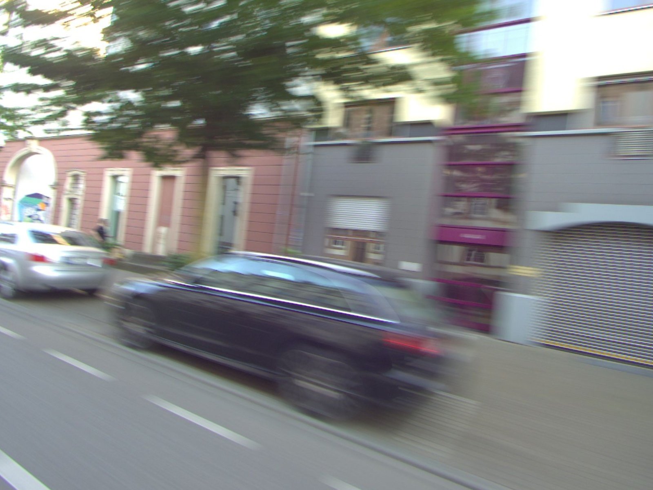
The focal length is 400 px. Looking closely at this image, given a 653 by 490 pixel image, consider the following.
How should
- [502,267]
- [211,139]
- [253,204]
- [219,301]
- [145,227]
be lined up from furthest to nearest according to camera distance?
[145,227]
[502,267]
[253,204]
[211,139]
[219,301]

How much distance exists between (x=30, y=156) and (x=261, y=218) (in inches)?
661

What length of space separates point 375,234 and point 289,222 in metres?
2.71

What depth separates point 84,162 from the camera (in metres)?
18.4

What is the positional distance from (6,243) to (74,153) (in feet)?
43.0

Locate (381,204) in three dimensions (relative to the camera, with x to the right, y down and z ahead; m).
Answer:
(1.51, -1.06, 11.08)

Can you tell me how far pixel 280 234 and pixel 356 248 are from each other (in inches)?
97.8

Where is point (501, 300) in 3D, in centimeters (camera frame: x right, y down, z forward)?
(435, 133, 1012)

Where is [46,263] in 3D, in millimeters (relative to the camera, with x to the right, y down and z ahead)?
(-5077, 327, 7149)

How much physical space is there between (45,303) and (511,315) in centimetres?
966

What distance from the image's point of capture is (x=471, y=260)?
10.6 meters

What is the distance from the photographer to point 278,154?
7462 mm

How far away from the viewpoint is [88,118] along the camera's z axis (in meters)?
8.33

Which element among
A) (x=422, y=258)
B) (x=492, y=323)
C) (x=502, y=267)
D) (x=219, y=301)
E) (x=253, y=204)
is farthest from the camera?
(x=502, y=267)

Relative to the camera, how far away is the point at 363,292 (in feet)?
12.7

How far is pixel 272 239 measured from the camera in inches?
499

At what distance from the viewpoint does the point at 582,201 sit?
874 cm

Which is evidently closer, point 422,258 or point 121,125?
point 121,125

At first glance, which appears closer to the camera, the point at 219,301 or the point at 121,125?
the point at 219,301

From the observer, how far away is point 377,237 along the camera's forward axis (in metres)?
11.4

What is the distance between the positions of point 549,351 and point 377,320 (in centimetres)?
667

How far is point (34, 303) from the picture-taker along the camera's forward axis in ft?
24.1

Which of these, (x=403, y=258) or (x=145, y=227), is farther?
(x=145, y=227)
